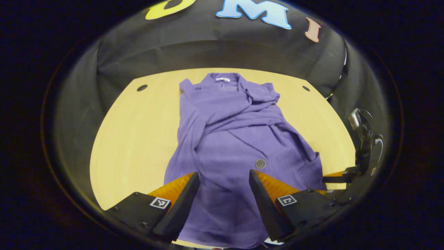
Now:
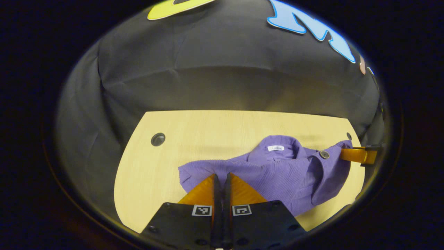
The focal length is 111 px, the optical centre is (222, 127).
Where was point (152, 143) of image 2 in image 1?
[137, 90]
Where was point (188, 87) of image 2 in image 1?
[166, 57]
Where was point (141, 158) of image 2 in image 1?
[128, 100]
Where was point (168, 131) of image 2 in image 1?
[150, 83]
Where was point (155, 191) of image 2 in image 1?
[133, 114]
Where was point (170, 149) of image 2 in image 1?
[150, 90]
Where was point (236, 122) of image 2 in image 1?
[197, 73]
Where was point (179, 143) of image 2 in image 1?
[156, 87]
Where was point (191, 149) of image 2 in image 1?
[164, 87]
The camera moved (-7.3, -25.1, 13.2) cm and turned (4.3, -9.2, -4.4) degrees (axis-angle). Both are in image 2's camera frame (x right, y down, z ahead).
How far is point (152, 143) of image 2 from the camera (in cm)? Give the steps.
Same point in image 1: (137, 90)
Lens distortion: too large to triangulate
Estimated depth ≈ 32.8 cm
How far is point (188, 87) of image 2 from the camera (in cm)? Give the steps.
Same point in image 1: (166, 57)
Lens distortion: too large to triangulate
Estimated depth ≈ 36.5 cm
